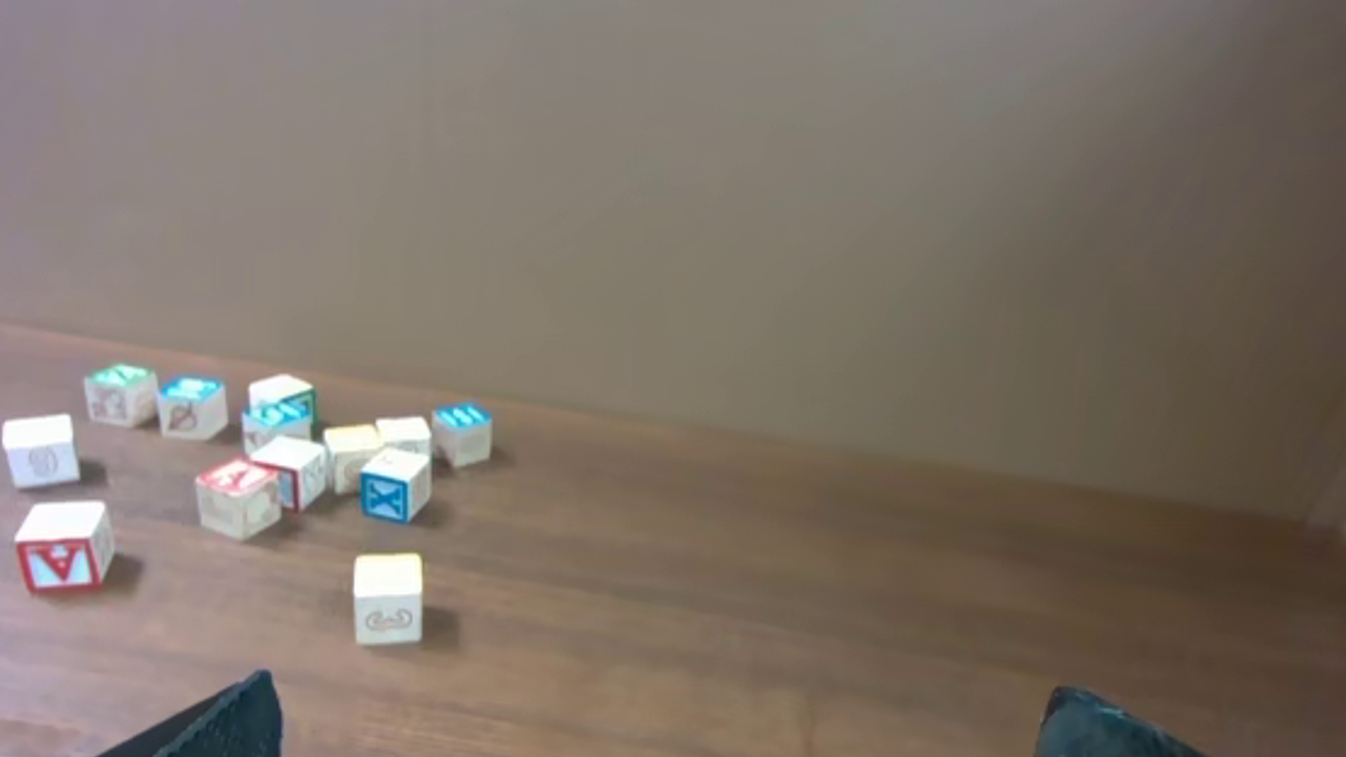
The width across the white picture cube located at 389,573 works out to 2.9 cm.
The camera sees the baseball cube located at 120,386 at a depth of 50.9 cm.
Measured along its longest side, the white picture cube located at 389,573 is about 4.0 cm.
